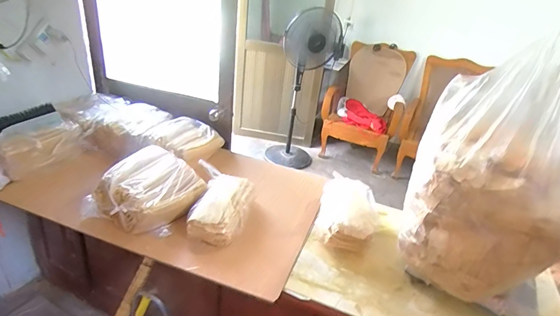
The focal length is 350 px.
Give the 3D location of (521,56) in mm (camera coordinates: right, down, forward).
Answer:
(547, -229, 794)

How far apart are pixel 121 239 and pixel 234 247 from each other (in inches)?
15.03

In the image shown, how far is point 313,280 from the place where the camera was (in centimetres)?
101.0

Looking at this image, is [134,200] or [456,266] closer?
[456,266]

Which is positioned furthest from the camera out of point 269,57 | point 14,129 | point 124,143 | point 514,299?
point 269,57

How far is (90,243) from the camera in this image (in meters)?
1.291

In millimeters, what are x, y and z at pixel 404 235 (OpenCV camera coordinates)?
(334, 208, 937)

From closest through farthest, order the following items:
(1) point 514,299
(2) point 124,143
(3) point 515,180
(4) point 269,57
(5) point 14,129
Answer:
(3) point 515,180
(1) point 514,299
(5) point 14,129
(2) point 124,143
(4) point 269,57

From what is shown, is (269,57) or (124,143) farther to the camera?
(269,57)

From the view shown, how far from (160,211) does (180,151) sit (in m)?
0.368

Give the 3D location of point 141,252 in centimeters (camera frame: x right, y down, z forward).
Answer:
(-43.5, 29.4, 109.7)

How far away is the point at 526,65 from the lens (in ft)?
2.539

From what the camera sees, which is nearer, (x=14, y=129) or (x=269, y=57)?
(x=14, y=129)

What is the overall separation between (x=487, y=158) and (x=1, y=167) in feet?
4.986

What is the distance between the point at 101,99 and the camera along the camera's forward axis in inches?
63.73

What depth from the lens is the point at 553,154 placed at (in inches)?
29.33

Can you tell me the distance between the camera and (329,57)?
106.78 inches

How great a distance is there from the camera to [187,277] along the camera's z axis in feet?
4.202

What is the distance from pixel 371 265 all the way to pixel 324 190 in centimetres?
31.6

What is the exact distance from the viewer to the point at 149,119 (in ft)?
4.751

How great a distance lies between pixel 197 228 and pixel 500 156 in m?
0.832

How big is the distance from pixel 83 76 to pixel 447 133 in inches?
61.52

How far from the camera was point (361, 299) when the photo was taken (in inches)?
38.23
